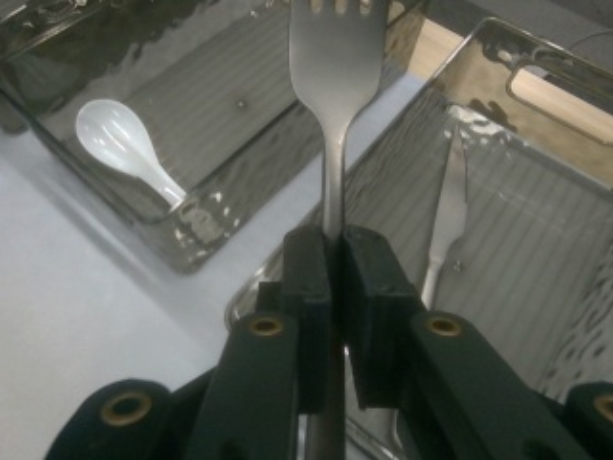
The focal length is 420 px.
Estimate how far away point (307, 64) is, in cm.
9.2
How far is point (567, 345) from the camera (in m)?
0.241
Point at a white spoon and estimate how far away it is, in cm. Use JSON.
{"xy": [125, 146], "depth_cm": 28.9}
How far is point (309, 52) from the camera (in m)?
0.092
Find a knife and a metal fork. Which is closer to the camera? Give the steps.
Knife: at (447, 215), depth ~ 28.5 cm
Metal fork: at (334, 66), depth ~ 9.2 cm
Comparison: 9.2 < 28.5
Closer: metal fork
